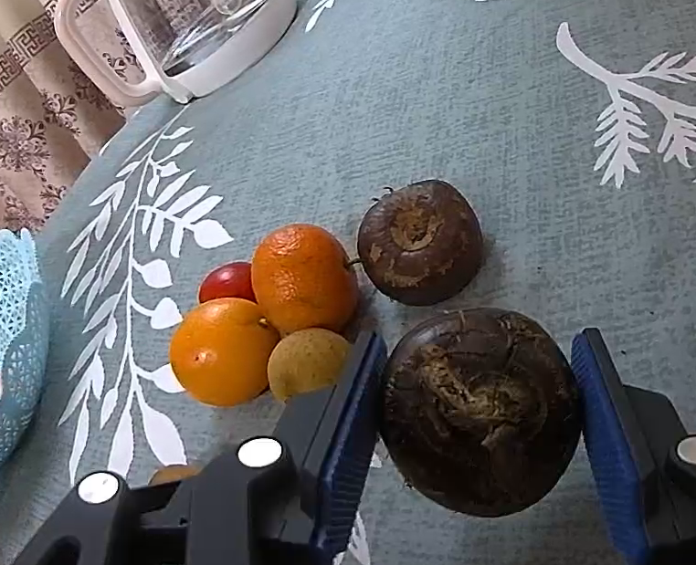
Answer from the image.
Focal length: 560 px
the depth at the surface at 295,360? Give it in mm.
Looks like 171 mm.
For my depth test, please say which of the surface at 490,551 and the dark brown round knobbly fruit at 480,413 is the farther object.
Farther: the surface at 490,551
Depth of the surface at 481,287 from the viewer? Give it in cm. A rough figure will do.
17 cm, roughly.
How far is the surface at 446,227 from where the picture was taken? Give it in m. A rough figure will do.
0.17 m, roughly.
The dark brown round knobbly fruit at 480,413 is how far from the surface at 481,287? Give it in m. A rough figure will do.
Estimated: 0.08 m.
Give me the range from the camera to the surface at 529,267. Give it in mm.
Roughly 167 mm.
